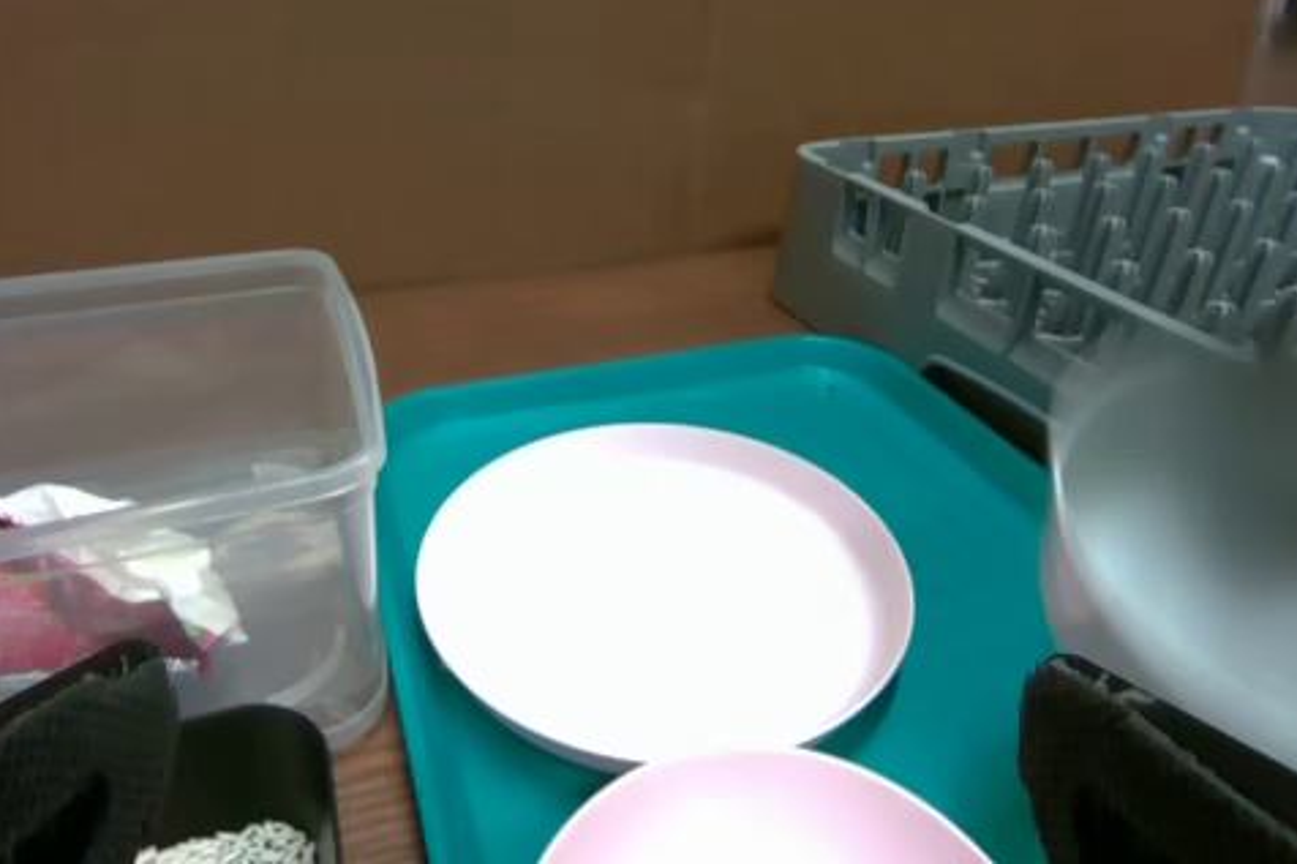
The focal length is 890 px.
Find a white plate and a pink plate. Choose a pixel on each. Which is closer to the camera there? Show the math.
White plate: at (668, 587), depth ≈ 35.3 cm
Pink plate: at (742, 808), depth ≈ 23.4 cm
Compare the depths: 23.4 < 35.3
Closer: pink plate
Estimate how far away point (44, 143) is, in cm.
50.3
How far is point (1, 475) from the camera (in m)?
0.385
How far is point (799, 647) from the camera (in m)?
0.326
